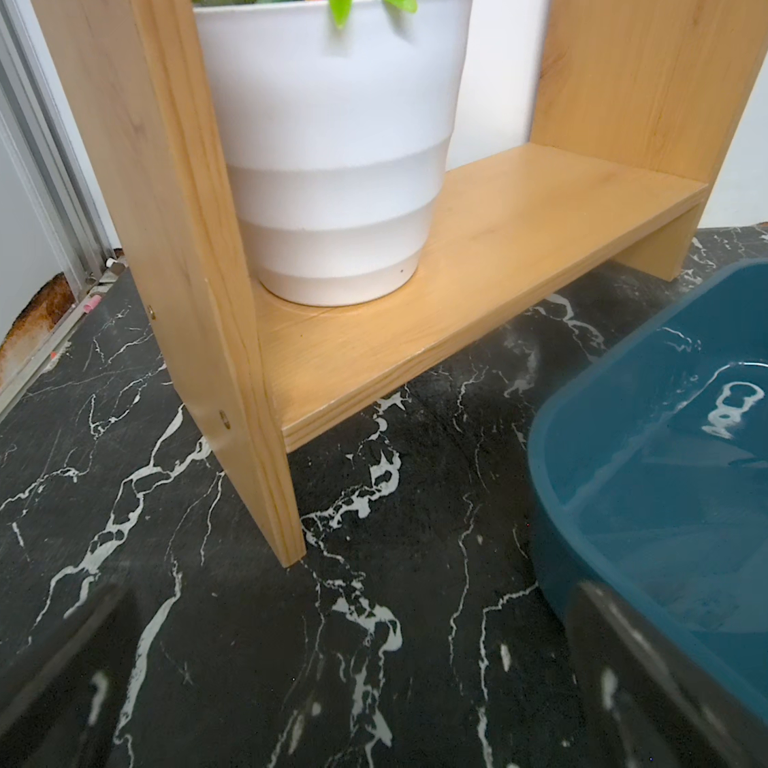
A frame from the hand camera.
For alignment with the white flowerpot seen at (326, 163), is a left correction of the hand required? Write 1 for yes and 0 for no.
1
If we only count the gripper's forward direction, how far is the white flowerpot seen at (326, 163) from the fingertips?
11.9 cm
